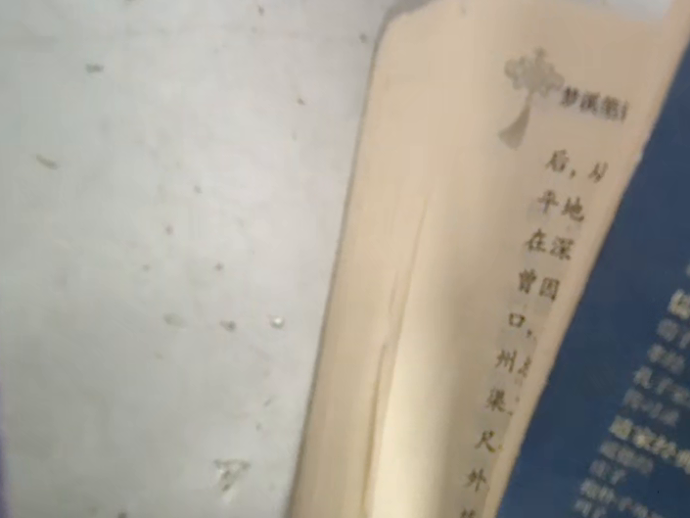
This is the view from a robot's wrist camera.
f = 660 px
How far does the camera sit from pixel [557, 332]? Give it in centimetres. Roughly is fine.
Maybe 8 centimeters.
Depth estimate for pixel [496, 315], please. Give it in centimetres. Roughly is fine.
Estimated at 9 centimeters.
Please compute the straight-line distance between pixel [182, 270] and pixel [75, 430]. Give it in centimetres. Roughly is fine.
It's about 2 centimeters.
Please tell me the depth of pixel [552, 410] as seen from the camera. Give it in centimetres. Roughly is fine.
Close to 8 centimeters.
